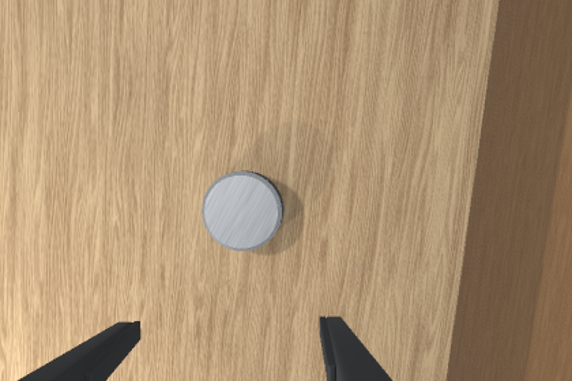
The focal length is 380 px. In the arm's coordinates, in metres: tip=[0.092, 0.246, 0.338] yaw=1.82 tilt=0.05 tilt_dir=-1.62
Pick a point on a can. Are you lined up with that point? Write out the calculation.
Can: pixel (243, 210)
Where the gripper would land: (288, 210)
Offset right in the image ≈ -0.044 m
Offset up in the image ≈ 0.006 m
Image right, in the arm's axes = (cos(yaw), sin(yaw)) = (cos(1.82), sin(1.82)) = (-0.247, 0.969)
Image up, in the arm's axes = (-sin(yaw), cos(yaw)) = (-0.969, -0.247)
Move = offset right × image right + offset up × image up = -0.044 × (-0.247, 0.969) + 0.006 × (-0.969, -0.247) = (0.005, -0.044) m
Target = tip + move = (0.092, 0.246) + (0.005, -0.044) = (0.097, 0.202) m
Length of the move = √(0.005² + (-0.044)²) = 0.044 m
Lined up (within 0.02 m)? 0.044 ≥ 0.02, so no
